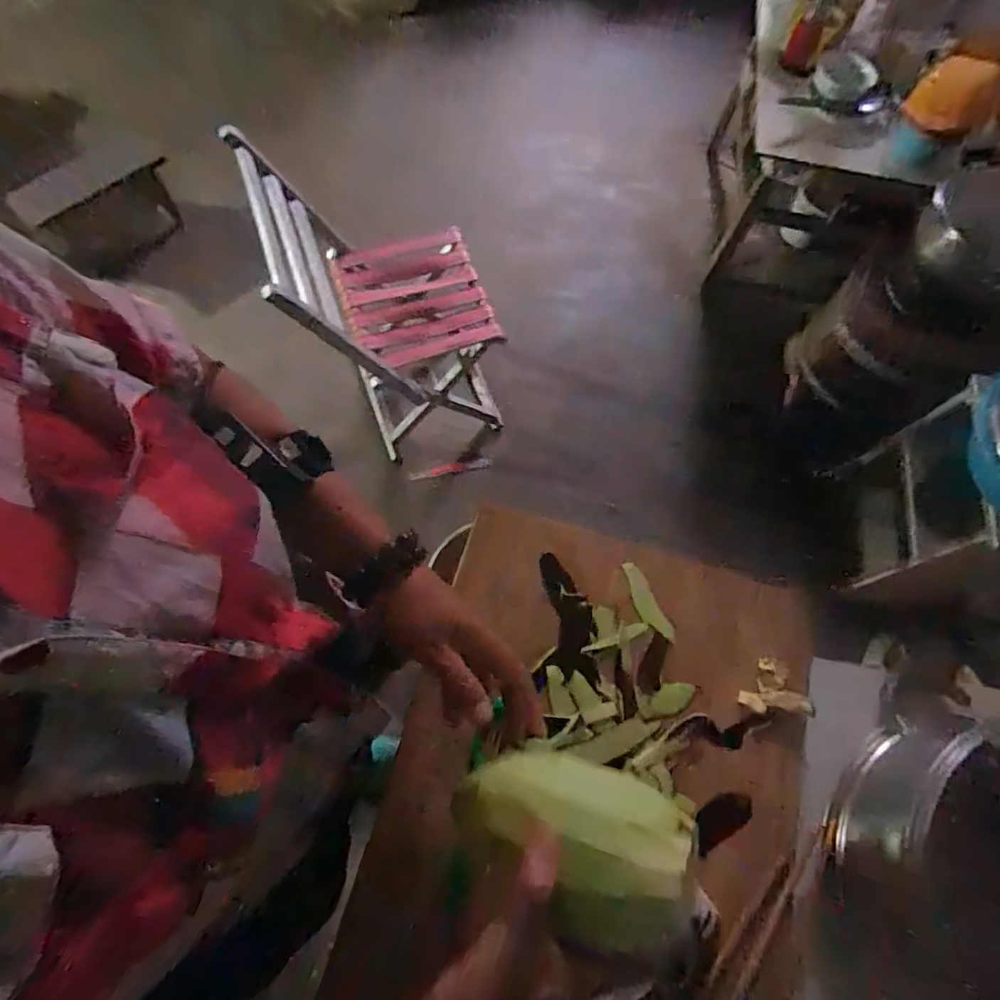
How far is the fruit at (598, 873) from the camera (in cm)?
35.6
